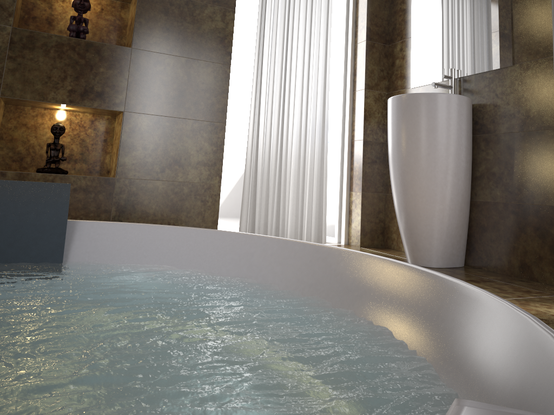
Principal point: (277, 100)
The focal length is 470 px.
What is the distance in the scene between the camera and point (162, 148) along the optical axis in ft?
8.52

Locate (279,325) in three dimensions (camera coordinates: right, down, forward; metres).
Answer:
(0.01, 0.47, 0.98)

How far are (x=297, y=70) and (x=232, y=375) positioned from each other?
2406 millimetres

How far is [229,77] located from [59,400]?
2.29 meters

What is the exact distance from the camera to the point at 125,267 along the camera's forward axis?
4.83 feet

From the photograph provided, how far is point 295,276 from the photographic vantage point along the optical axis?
4.37 ft

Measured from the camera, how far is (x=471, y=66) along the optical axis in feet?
8.86

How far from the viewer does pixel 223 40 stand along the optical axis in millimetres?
2851

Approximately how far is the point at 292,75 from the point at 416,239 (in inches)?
48.0

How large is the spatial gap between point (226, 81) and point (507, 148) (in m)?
1.59

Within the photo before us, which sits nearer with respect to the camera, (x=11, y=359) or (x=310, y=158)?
(x=11, y=359)

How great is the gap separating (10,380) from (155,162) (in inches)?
76.6

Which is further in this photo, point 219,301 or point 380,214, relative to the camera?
point 380,214

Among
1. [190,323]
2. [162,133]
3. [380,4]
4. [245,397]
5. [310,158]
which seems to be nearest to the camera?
[245,397]

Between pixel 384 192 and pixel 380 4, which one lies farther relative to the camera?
pixel 380 4

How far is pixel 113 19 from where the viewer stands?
112 inches

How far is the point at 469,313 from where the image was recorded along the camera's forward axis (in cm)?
81

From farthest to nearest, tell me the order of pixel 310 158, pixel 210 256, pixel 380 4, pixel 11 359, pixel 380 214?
pixel 380 4
pixel 380 214
pixel 310 158
pixel 210 256
pixel 11 359

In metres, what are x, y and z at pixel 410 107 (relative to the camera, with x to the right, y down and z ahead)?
(0.71, 0.04, 2.50)

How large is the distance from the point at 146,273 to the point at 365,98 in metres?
2.21

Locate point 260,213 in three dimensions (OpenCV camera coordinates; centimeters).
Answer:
(-10, 66, 275)

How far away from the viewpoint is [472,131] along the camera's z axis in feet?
8.66

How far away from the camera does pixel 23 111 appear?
2.58 meters
